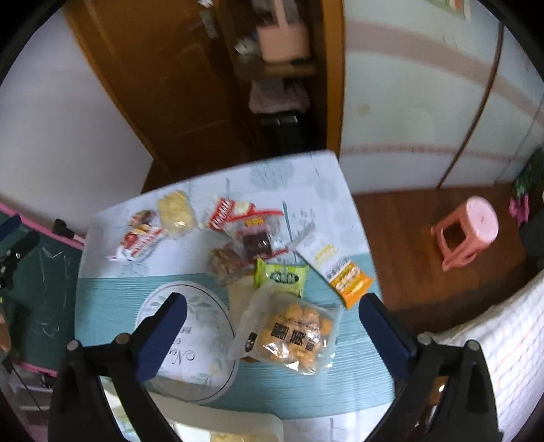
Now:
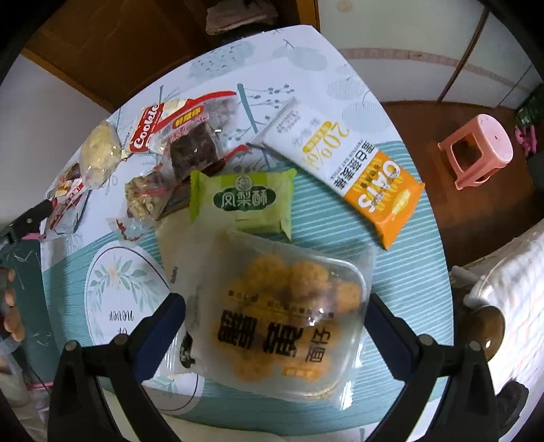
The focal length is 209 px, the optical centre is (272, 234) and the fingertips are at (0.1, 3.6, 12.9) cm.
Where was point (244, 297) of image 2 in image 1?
[285, 318]
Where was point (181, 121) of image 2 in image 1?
[250, 223]
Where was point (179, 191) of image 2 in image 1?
[248, 266]
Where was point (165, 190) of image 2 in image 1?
[240, 263]
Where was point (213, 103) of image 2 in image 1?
[271, 218]
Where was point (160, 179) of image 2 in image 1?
[235, 255]
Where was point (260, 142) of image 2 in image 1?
[294, 249]
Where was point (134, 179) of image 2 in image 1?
[218, 250]
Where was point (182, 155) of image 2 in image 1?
[251, 246]
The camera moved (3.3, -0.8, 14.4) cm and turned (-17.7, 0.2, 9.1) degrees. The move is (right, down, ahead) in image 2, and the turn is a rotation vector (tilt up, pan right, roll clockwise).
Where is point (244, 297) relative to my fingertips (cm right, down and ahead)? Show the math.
Same point in image 1: (285, 318)
Lens distortion: too large to triangulate
Depth ≈ 8.7 cm
Right of the camera ≈ -1.2 cm
Down from the camera ≈ 2.8 cm
From the fingertips = (right, down, depth) - fingertips = (-1.2, 2.8, 8.7) - (0.1, 3.6, 12.9) = (-1.3, -0.8, -4.2) cm
Between the fingers? no
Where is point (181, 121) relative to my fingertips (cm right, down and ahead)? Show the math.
Same point in image 1: (250, 223)
Lens distortion: too large to triangulate
Depth ≈ 14.3 cm
Right of the camera ≈ -7.6 cm
Down from the camera ≈ -9.4 cm
From the fingertips = (right, down, depth) - fingertips = (-7.6, -9.4, 14.3) - (0.1, 3.6, 12.9) = (-7.7, -13.0, 1.4) cm
Between the fingers? no
